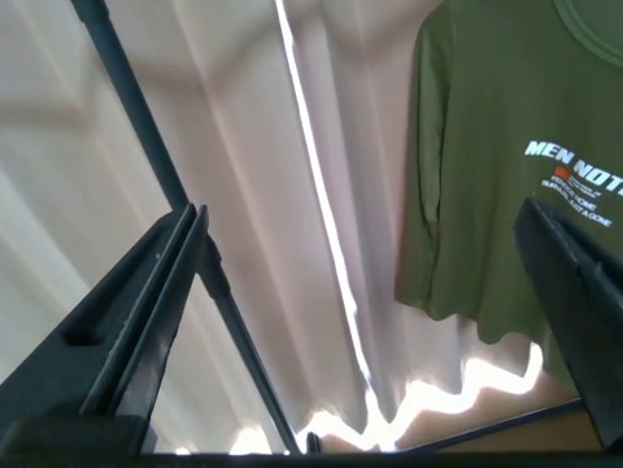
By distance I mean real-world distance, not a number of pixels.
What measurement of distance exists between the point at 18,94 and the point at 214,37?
0.211m

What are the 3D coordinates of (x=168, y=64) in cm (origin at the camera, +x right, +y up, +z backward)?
(-15.2, 18.0, -45.4)

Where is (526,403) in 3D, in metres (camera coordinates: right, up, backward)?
(0.514, -0.406, -0.990)

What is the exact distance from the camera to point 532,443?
94.3 centimetres

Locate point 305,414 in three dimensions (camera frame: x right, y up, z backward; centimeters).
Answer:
(-1.3, -40.2, -94.5)

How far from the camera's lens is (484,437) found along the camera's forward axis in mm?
974

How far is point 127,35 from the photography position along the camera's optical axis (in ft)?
1.428

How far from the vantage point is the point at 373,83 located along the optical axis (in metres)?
0.502

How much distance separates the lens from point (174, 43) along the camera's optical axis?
44.0cm

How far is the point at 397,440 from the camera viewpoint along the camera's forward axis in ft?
3.341

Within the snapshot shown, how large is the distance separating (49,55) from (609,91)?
1.794 ft

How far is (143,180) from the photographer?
1.745 feet

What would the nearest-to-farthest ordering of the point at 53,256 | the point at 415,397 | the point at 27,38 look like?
the point at 27,38
the point at 53,256
the point at 415,397

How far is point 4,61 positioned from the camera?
42.6 cm

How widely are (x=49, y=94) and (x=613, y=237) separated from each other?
2.131 ft

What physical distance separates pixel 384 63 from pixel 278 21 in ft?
0.429

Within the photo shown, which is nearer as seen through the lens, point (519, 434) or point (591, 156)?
point (591, 156)

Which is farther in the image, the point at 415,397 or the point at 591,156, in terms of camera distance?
the point at 415,397

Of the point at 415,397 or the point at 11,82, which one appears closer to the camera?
the point at 11,82

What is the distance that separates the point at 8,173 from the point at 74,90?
0.140m

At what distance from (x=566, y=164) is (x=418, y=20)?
24.2cm

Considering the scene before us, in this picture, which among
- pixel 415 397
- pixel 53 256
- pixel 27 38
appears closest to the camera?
pixel 27 38

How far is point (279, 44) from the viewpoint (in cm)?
45.3
